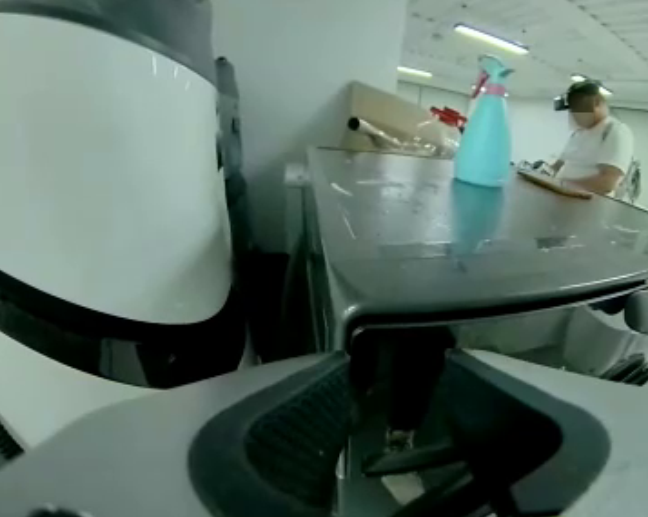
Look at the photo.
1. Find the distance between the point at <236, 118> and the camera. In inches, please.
40.2 inches
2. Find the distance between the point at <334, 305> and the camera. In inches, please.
4.4 inches
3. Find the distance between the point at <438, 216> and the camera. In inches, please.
7.6 inches
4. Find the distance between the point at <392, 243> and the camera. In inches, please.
5.9 inches
